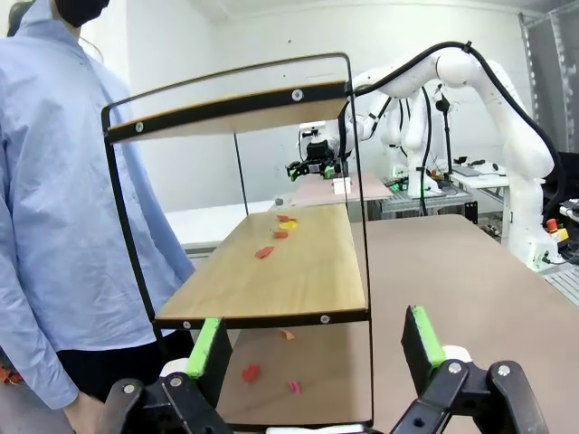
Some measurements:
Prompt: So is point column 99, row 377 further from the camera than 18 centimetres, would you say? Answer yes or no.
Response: yes

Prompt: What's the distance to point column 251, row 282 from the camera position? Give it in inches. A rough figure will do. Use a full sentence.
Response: The distance between the lens and point column 251, row 282 is 14 inches.

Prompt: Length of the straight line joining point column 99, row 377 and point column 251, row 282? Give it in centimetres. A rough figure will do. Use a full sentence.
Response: In the real scene, point column 99, row 377 and point column 251, row 282 are separated by 35 centimetres, point to point.

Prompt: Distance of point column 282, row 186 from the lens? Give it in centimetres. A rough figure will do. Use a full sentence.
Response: The depth of point column 282, row 186 is 363 centimetres.

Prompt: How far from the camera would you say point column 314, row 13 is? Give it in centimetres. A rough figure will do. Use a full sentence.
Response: The distance from the camera to point column 314, row 13 is 310 centimetres.

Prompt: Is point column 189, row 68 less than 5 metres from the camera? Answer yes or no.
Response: yes

